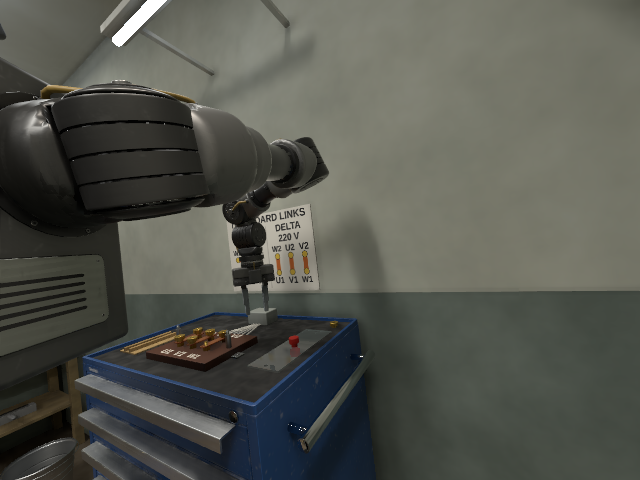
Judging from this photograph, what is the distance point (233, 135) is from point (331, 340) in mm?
541

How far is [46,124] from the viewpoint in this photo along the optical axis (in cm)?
19.5

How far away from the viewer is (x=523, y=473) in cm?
62.2

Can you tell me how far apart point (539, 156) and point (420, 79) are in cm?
35.6

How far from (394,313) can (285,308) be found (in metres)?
0.403

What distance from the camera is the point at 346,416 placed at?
2.222 ft

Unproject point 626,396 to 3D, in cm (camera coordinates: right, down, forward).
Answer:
(63.5, 32.4, 53.1)

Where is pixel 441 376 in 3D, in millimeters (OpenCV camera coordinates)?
(333, 374, 703)

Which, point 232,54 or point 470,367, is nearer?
point 470,367

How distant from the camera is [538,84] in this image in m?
0.582

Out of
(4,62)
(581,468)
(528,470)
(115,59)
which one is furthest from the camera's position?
(115,59)

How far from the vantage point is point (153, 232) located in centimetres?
137.9

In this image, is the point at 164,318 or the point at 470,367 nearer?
the point at 470,367

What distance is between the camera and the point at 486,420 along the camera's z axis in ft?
2.150

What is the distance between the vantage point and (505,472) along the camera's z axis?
64.0 cm

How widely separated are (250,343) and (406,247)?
1.678ft

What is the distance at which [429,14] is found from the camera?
26.95 inches

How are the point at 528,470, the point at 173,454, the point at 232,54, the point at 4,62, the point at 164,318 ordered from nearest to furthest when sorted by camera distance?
the point at 4,62, the point at 173,454, the point at 528,470, the point at 232,54, the point at 164,318

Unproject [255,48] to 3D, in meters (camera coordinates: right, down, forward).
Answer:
(-0.247, -0.733, 0.982)

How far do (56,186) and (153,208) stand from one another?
0.070 m

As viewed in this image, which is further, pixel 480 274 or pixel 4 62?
pixel 480 274

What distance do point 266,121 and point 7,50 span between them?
192.3 cm

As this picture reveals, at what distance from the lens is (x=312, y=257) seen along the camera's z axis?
89.0 cm
